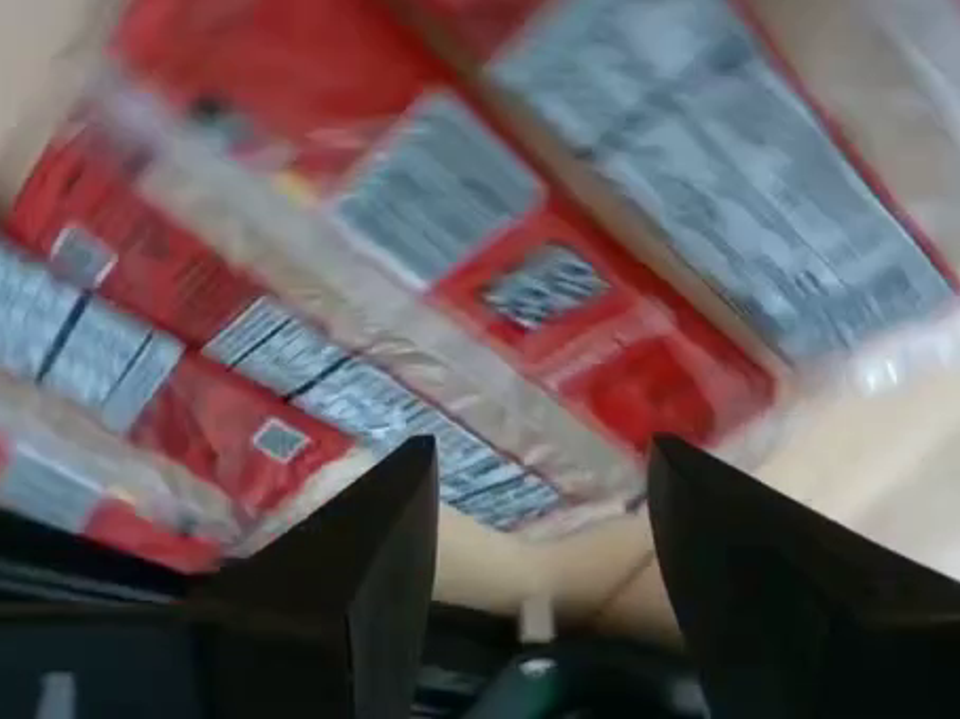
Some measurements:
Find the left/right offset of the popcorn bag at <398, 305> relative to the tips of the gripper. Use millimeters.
left by 31mm
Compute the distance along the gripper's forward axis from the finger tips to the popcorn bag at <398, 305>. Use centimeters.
5.5cm
